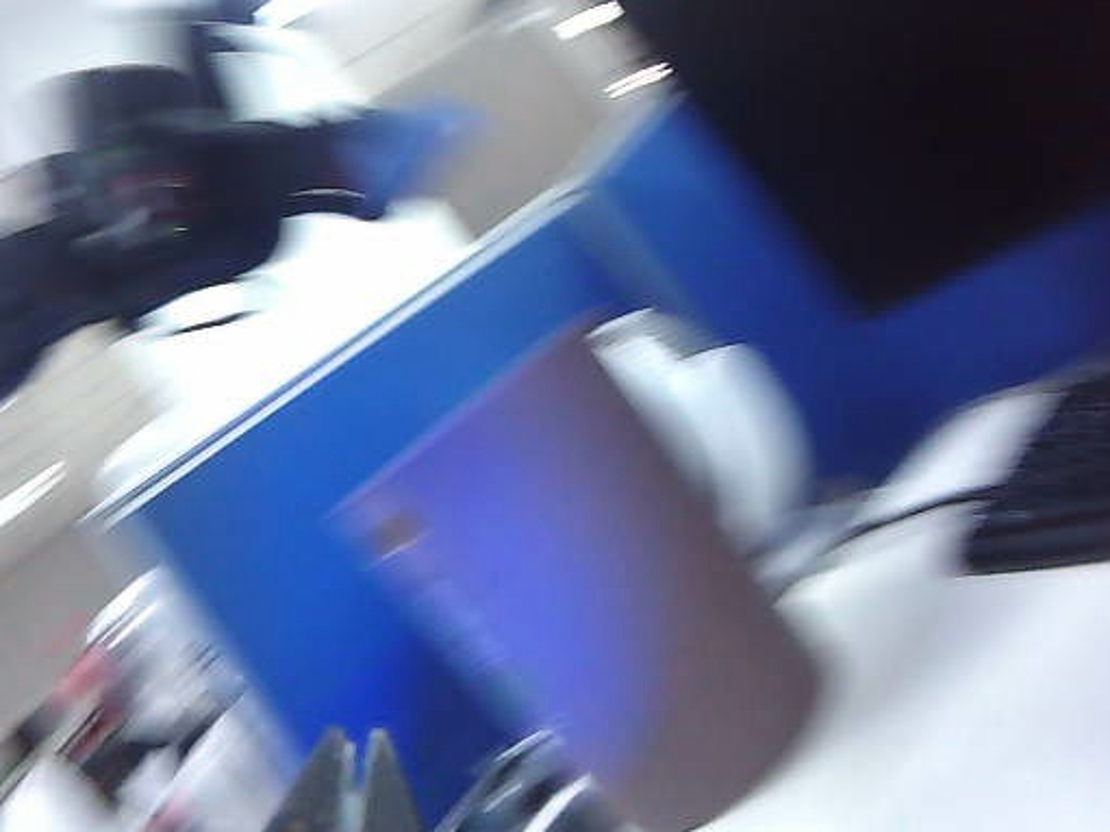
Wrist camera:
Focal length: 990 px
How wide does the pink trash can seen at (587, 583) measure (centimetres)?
roughly 15.7 cm
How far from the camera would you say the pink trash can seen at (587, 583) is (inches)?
Roughly 20.5 in from the viewpoint.
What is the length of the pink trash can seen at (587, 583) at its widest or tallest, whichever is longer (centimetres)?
I make the pink trash can seen at (587, 583) about 25.1 cm.
